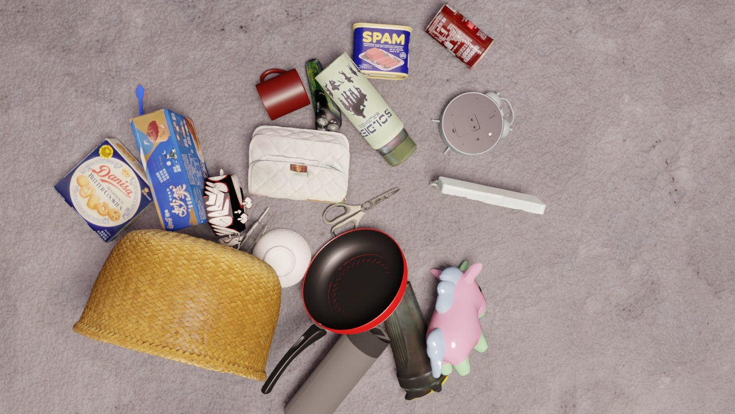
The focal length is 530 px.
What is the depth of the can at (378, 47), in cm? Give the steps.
Opposite edges: (353, 51), (408, 51)
Physical size across the line of sight ≈ 10.9 cm
Apparent size = 408 − 353 = 55 px
Depth = focal length × physical size / apparent size = 530 × 10.9 / 55 = 105.0 cm
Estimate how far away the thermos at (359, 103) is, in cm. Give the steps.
Opposite edges: (329, 64), (406, 160)
Physical size across the line of sight ≈ 23.4 cm
Apparent size = √((406 − 329)² + (160 − 64)²) = 123 px
Depth = focal length × physical size / apparent size = 530 × 23.4 / 123 = 100.8 cm
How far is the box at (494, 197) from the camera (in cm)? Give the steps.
Opposite edges: (430, 182), (545, 207)
Physical size across the line of sight ≈ 22.5 cm
Apparent size = √((545 − 430)² + (207 − 182)²) = 118 px
Depth = focal length × physical size / apparent size = 530 × 22.5 / 118 = 101.1 cm
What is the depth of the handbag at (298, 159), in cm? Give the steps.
Opposite edges: (248, 163), (349, 163)
Physical size across the line of sight ≈ 19.3 cm
Apparent size = 349 − 248 = 101 px
Depth = focal length × physical size / apparent size = 530 × 19.3 / 101 = 101.3 cm
